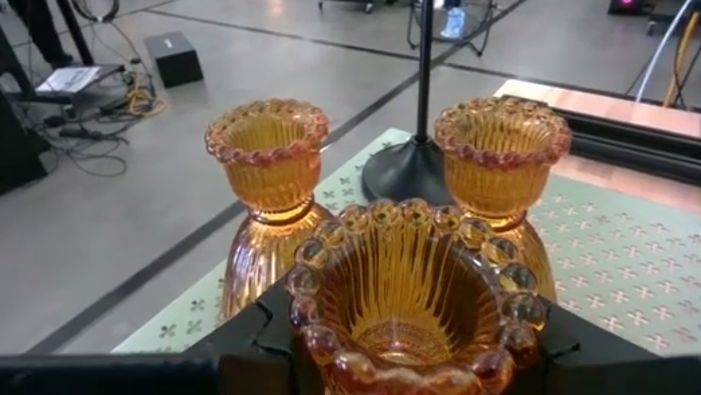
What's the depth of the spot at (x=108, y=14) in this frame?
2.6m
Find the distance between the spot at (x=108, y=14) and the spot at (x=466, y=292).
3.2m
What's the range from the camera to the spot at (x=305, y=12)?
4.0m
With the spot at (x=466, y=292) as zero, what's the depth of the spot at (x=38, y=77)?
2.7m
